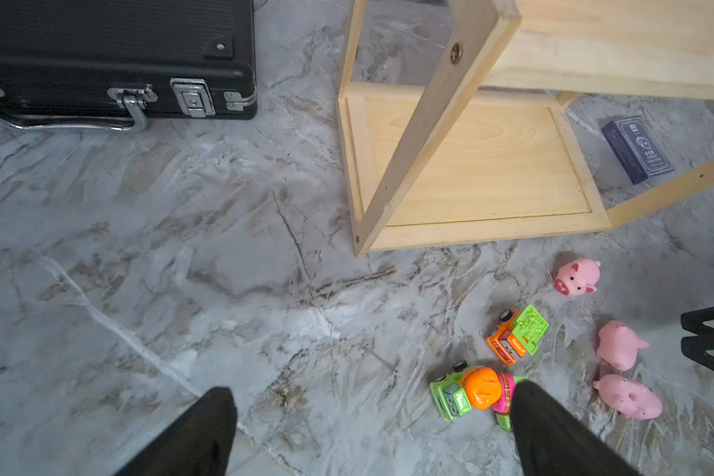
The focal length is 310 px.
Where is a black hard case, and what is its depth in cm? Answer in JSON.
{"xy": [69, 18], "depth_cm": 24.8}
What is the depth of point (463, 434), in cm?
26.4
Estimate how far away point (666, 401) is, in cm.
32.0
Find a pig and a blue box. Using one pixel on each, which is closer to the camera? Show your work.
Pig: pixel (624, 393), depth ≈ 28.6 cm
Blue box: pixel (642, 159), depth ≈ 41.7 cm
Comparison: 28.6 < 41.7
Answer: pig
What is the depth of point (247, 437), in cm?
22.9
